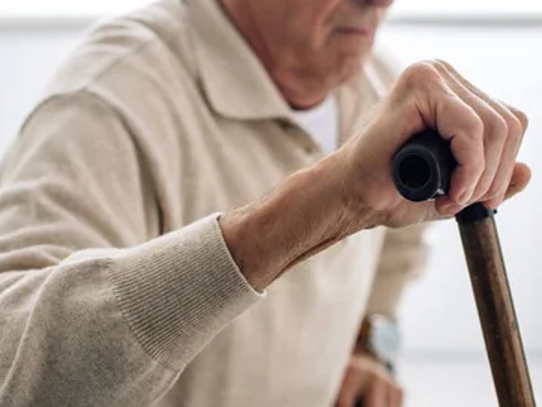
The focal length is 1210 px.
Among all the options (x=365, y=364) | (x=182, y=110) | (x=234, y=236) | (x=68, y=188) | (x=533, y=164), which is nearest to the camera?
(x=234, y=236)

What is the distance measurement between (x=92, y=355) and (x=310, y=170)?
15 cm

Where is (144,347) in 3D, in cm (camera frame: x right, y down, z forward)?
(-7, 8, 63)

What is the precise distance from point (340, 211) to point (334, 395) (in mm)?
530

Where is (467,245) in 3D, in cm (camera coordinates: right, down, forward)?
(10, 2, 63)

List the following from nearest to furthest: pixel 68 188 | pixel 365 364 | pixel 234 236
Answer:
pixel 234 236 < pixel 68 188 < pixel 365 364

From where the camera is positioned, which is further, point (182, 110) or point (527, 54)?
point (527, 54)

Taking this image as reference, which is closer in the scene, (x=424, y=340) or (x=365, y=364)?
(x=365, y=364)

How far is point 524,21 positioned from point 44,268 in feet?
5.83

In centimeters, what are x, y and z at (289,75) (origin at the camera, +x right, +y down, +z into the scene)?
(1, -10, 100)

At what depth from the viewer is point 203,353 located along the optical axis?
2.95 feet

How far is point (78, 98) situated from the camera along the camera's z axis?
2.69ft

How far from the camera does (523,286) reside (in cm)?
215

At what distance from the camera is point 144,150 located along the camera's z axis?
84 cm

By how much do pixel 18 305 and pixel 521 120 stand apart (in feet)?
0.95

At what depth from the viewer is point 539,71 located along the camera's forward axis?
2302mm

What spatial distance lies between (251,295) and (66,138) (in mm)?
225

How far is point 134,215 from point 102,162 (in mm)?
42

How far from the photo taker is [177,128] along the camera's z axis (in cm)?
90

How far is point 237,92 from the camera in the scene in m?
0.96

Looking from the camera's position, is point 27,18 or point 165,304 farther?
point 27,18

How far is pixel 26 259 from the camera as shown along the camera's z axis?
71cm

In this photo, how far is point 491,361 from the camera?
652 mm
